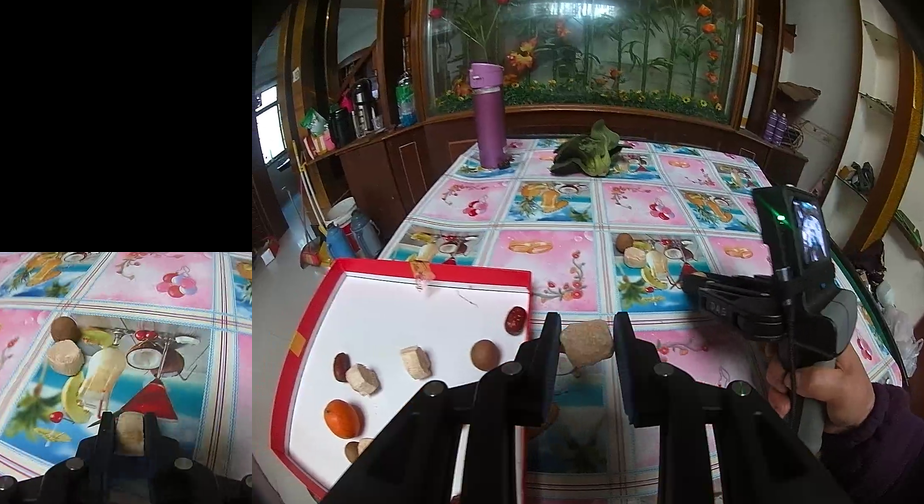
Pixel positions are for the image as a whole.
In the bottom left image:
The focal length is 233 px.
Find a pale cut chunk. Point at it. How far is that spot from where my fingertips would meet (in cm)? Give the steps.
Where the fingertips would meet: at (130, 423), depth ≈ 12.9 cm
Pale cut chunk: at (129, 435), depth ≈ 11.0 cm
Forward = object depth - fingertip depth = 11.0 - 12.9 = -1.9 cm
Right of the fingertips ≈ -0.1 cm
Down from the fingertips ≈ 0.1 cm
Distance = √(forward² + right² + down²) = √((-1.9)² + (-0.1)² + 0.1²) = 1.9 cm
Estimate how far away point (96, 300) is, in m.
0.216
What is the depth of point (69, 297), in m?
0.225
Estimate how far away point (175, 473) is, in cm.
7.5
